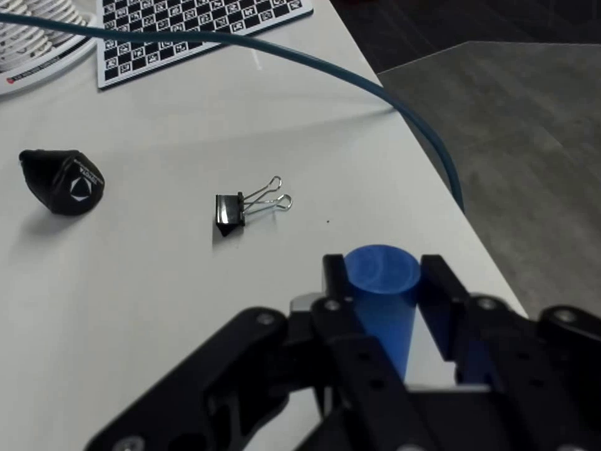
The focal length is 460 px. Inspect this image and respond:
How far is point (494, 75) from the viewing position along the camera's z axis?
202.2 cm

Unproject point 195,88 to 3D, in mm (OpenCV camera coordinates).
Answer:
(-126, -165, 552)

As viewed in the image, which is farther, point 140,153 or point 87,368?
point 140,153

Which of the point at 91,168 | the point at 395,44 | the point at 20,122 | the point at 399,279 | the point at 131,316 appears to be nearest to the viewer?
the point at 399,279

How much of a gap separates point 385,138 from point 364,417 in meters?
0.315

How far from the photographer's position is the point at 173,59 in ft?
2.051

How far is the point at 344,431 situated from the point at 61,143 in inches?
22.57

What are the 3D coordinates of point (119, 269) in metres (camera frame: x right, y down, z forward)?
(-0.139, 0.034, 0.352)

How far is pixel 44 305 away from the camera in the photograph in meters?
0.349

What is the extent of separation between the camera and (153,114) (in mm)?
535

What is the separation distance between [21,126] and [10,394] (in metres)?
0.463

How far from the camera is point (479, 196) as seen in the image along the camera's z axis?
155.1 centimetres

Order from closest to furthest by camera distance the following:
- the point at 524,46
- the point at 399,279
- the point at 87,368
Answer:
the point at 399,279
the point at 87,368
the point at 524,46

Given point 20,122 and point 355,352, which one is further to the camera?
point 20,122

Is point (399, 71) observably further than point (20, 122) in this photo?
Yes

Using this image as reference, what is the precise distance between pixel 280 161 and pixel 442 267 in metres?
0.255

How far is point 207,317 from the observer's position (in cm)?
29.1

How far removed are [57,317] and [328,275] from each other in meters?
0.266

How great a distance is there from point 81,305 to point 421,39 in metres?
2.493

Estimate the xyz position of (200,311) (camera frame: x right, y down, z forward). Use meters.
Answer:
(-0.064, 0.055, 0.296)

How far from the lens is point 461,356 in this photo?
13.0 cm

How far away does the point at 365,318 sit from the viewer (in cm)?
16.8

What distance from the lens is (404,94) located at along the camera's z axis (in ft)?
6.994
